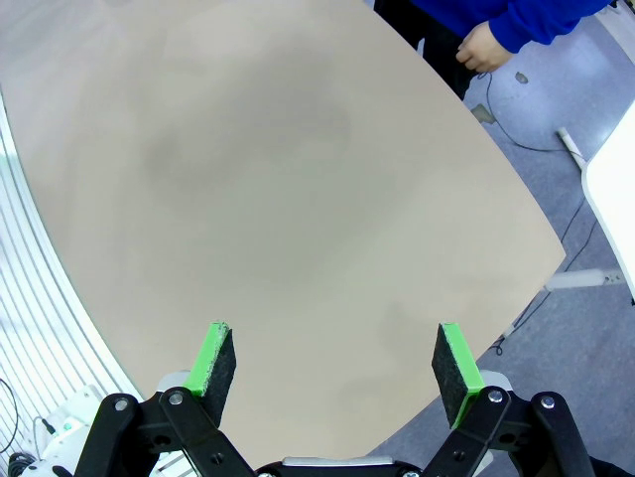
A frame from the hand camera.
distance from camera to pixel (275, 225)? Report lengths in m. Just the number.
0.436

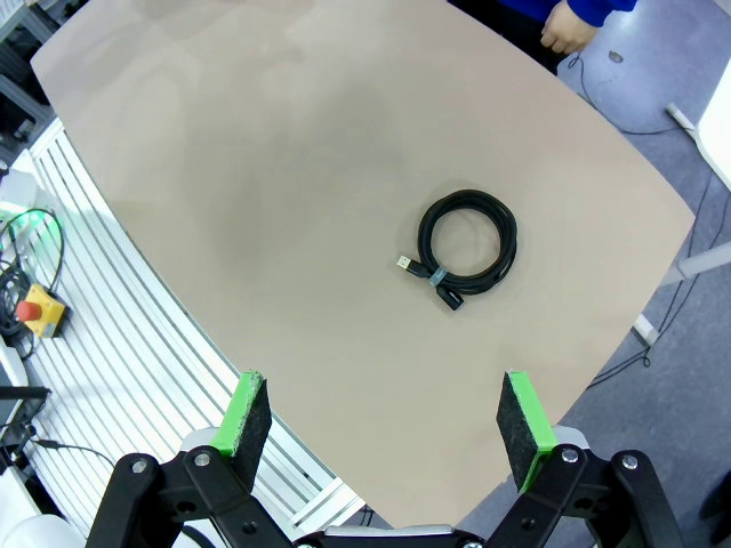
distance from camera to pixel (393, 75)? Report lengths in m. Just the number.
0.529

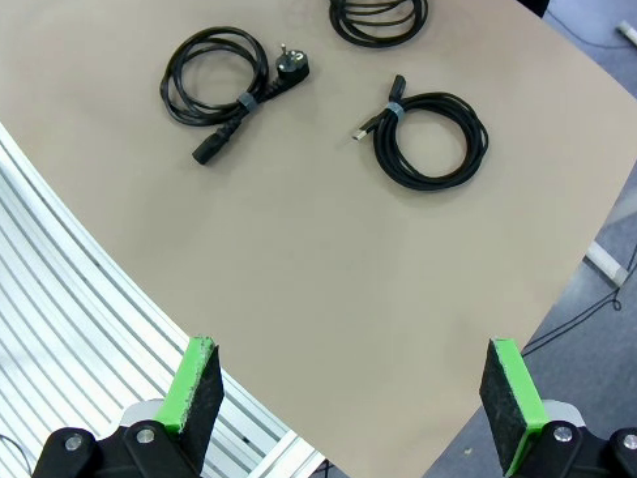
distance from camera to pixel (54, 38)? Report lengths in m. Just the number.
0.550

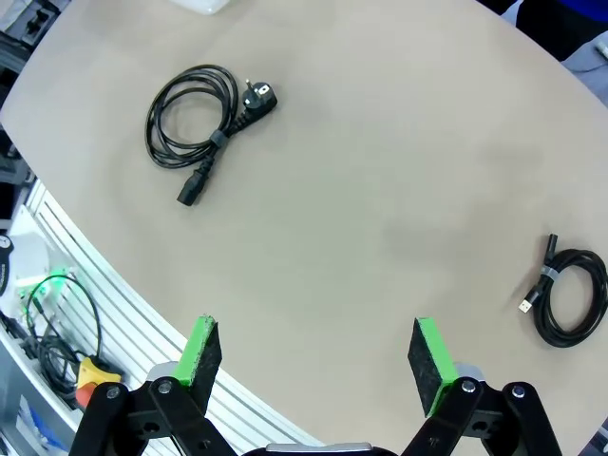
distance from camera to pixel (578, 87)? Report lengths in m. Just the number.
0.331

